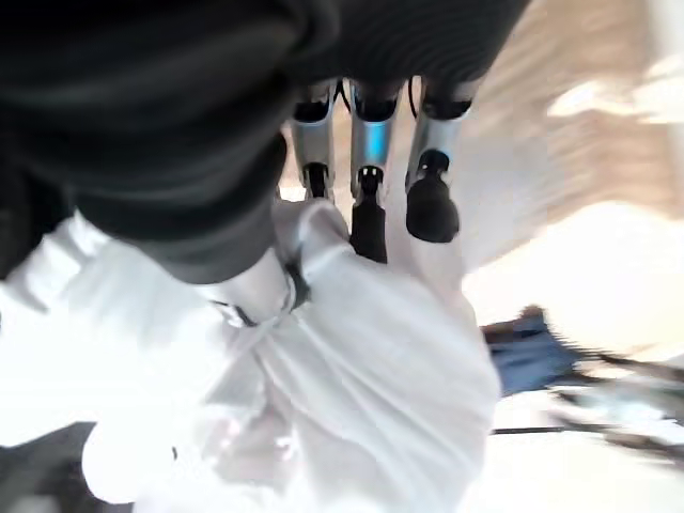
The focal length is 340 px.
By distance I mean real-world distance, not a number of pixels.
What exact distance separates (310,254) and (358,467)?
0.070 metres

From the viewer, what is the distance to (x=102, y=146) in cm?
5.0

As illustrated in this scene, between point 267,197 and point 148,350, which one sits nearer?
point 267,197

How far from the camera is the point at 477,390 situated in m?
0.114

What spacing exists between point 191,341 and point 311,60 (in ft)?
0.286

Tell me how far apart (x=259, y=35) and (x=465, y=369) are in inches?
4.24

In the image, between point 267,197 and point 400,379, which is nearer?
point 267,197

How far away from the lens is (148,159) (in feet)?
0.170

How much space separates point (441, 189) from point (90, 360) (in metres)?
0.141

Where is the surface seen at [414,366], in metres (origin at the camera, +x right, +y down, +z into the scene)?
(0.029, 0.031, 0.110)

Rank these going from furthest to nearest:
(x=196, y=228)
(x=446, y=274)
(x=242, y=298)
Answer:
(x=446, y=274) → (x=242, y=298) → (x=196, y=228)

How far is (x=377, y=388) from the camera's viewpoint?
0.357 ft

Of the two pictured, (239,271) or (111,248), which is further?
(111,248)

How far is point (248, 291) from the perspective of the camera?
0.093 meters

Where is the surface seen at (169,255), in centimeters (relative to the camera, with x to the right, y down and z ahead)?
(-3.2, -0.3, 7.0)

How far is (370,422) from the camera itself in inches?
4.28

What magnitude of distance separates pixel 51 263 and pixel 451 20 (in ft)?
0.440

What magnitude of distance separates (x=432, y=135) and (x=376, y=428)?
103 millimetres

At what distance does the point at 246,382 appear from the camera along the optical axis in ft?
0.348

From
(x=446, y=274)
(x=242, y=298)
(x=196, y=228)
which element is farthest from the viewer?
(x=446, y=274)

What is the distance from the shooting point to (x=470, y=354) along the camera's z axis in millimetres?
113

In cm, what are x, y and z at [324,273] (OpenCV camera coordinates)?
(0.0, 0.0, 11.2)

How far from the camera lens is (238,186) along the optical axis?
2.49 inches
